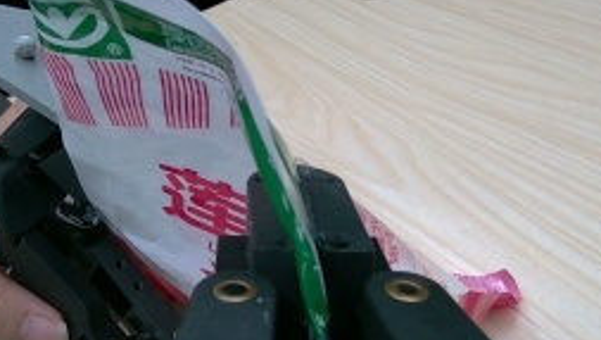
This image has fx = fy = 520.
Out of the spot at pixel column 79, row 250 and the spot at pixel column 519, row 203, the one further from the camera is the spot at pixel column 519, row 203.
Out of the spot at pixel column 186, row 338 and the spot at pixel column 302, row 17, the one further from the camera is the spot at pixel column 302, row 17.
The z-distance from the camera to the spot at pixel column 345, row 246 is 82 mm.
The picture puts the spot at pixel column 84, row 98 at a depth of 98 mm.
